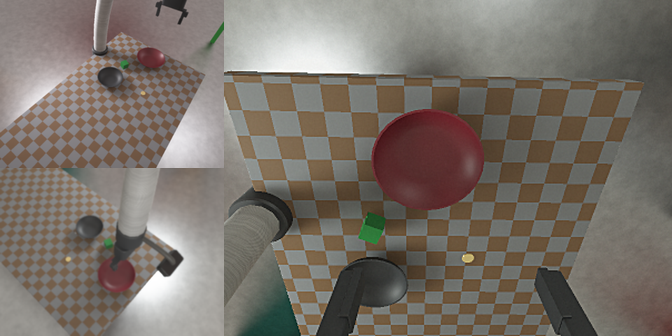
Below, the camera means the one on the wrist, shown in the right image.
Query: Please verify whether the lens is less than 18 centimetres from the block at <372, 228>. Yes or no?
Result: no
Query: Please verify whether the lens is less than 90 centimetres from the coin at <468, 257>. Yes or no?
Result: yes
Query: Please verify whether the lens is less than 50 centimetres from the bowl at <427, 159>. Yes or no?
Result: yes
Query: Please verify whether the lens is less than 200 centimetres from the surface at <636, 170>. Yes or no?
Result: yes
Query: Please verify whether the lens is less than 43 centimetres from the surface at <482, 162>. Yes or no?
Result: yes
